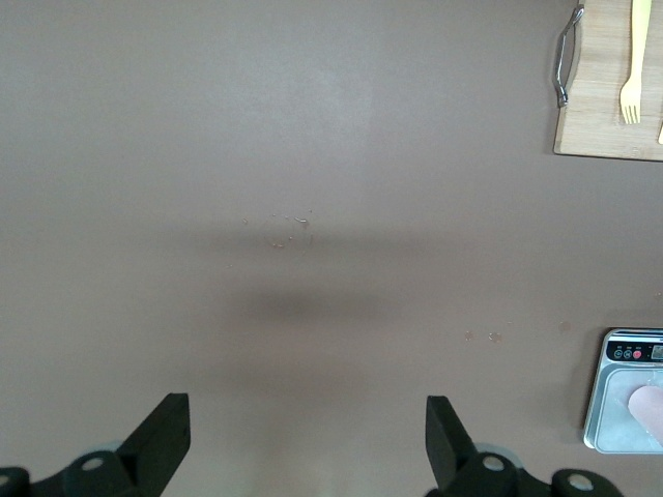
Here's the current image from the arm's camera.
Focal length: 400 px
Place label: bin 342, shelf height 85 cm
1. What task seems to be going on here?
Unclear; perhaps handling kitchen items
2. how far away is pixel (593, 127) from the camera in this shot
524mm, roughly.
3. What's the distance between the scale @ (622, 357) and pixel (593, 127)?
Approximately 341mm.
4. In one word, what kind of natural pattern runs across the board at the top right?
Woodgrain
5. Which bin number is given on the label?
The label gives bin number 342.
6. So how far away from us is pixel (573, 251) in this picture?
Somewhere near 574mm.
7. Depth estimate for the scale @ (622, 357), please.
The scale @ (622, 357) sits about 595mm away.
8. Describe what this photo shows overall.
The photo looks down on a mostly bare, grayish-beige surface with a few small spots or droplets on it. A wooden board with a metal handle and a light-colored fork sits at the top right, and a silver device with a small button panel and a pale pink object on it is at the lower right. Two black gripper fingers reach in from the bottom edge.
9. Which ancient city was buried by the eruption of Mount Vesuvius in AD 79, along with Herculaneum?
Pompeii was buried by the eruption of Mount Vesuvius in AD 79.
